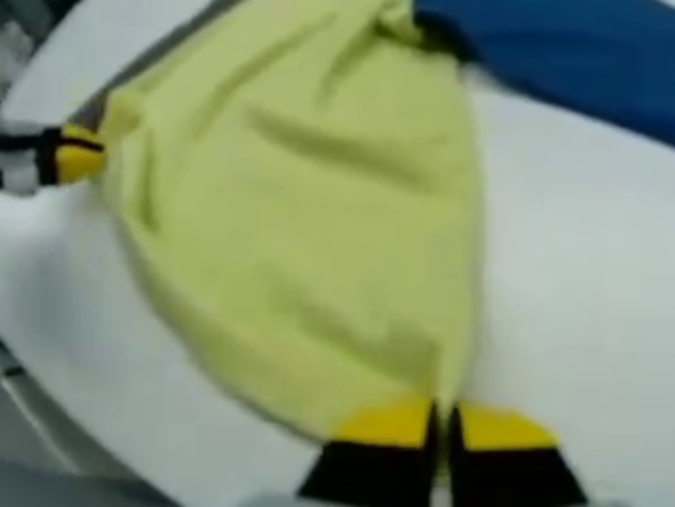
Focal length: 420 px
<question>Is the point at column 364, row 440 set back farther from the camera than the point at column 207, row 362? (Y/N)</question>
<answer>N</answer>
<question>Give me the depth of the point at column 217, row 279. Measure in centimeters. Digits only.</question>
<answer>20.1</answer>
<question>What's the depth of the point at column 352, row 259 in this frame? Measure in centimeters. Digits only.</question>
<answer>17.2</answer>
